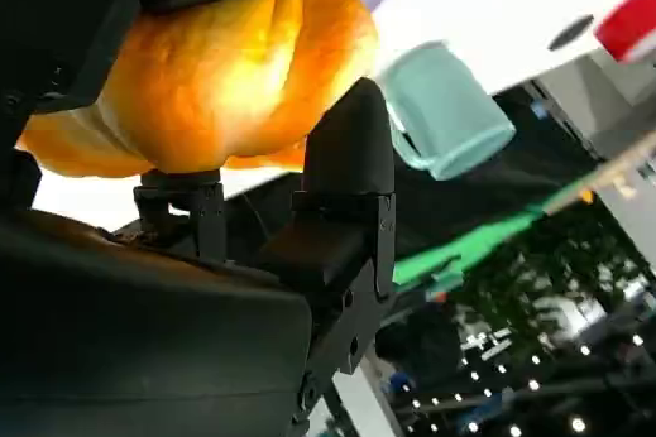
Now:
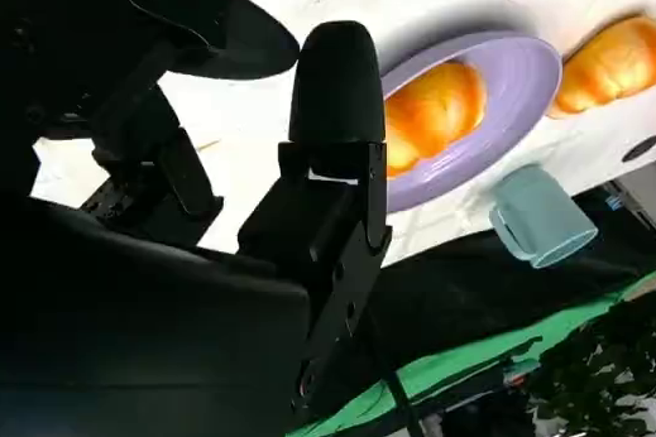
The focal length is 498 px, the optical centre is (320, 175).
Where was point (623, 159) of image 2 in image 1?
[550, 47]
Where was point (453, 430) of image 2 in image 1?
[384, 342]
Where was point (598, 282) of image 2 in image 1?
[518, 195]
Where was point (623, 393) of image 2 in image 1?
[540, 296]
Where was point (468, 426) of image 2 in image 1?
[398, 337]
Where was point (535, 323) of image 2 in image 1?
[455, 241]
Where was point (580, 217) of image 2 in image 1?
[494, 112]
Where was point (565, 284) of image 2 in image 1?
[485, 199]
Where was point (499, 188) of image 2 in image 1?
[394, 76]
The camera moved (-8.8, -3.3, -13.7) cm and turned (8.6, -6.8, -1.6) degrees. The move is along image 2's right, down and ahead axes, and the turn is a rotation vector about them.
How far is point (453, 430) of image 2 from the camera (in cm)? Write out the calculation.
Match in image 1: (384, 342)
Lens distortion: small
Corrected for the turn = (384, 342) rotated by (-8.6, 6.8, 1.6) degrees = (446, 438)
Disparity in y = 438 − 430 = 8 px, too small to triangulate
Depth by eye ≈ 341.2 cm
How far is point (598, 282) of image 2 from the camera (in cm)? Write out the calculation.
Match in image 1: (518, 195)
Lens distortion: small
Corrected for the turn = (518, 195) rotated by (-8.6, 6.8, 1.6) degrees = (593, 281)
Disparity in x = 593 − 598 = -5 px, too small to triangulate
Depth by eye ≈ 102.7 cm
